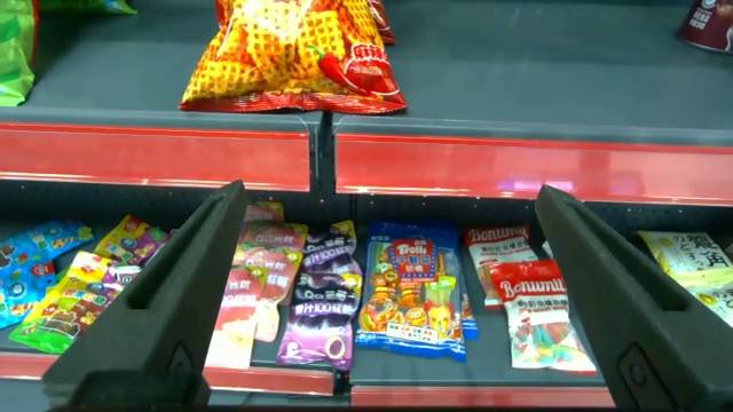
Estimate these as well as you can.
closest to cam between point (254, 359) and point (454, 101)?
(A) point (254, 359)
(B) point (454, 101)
B
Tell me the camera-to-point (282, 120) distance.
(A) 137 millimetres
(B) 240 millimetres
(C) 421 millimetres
B
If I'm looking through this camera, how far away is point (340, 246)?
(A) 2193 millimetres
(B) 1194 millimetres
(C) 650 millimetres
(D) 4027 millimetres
C
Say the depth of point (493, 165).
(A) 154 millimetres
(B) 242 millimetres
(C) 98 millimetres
B
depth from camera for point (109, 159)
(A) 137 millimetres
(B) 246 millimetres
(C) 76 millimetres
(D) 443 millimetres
B
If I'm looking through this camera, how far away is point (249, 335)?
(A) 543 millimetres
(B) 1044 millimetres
A
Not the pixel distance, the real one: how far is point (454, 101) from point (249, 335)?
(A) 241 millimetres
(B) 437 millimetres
B
